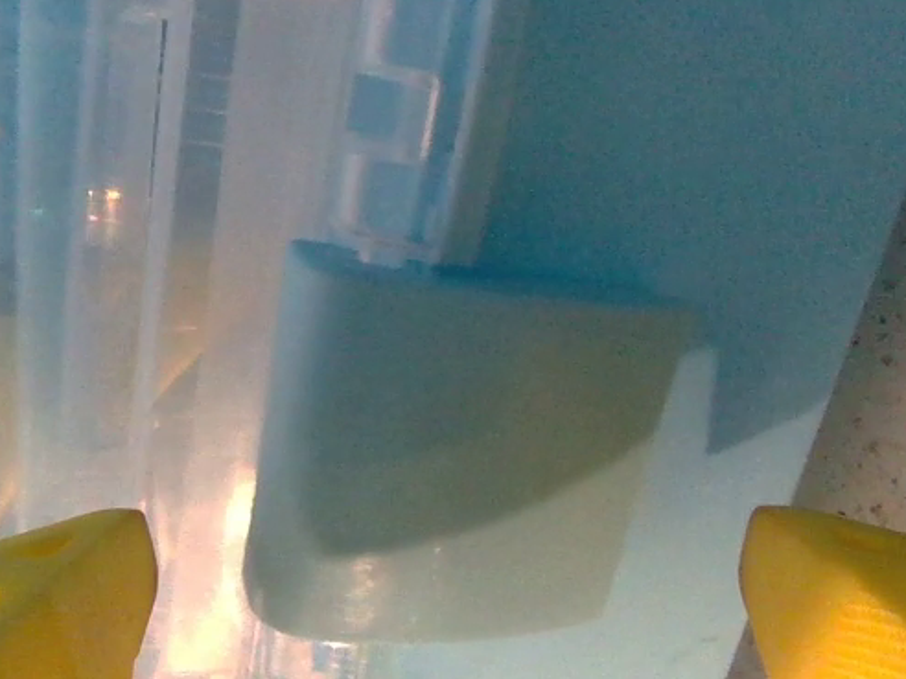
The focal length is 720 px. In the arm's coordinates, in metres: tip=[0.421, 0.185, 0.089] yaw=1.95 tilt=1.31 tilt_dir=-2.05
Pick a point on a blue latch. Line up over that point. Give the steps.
Blue latch: pixel (452, 455)
Going straight down, the gripper lands at: (446, 545)
Gap right in the picture ≈ 0.015 m
Gap up in the picture ≈ 0.009 m
Picture right, in the arm's axes = (cos(yaw), sin(yaw)) = (cos(1.95), sin(1.95)) = (-0.370, 0.929)
Picture up, in the arm's axes = (-sin(yaw), cos(yaw)) = (-0.929, -0.370)
Move = gap right * picture right + gap up * picture up = 0.015 * (-0.370, 0.929) + 0.009 * (-0.929, -0.370) = (-0.014, 0.011) m
Target = tip + move = (0.421, 0.185) + (-0.014, 0.011) = (0.407, 0.196) m
Distance to move = sqrt((-0.014)^2 + 0.011^2) = 0.018 m
Already lined up (within 0.02 m)? 0.018 < 0.02, so yes
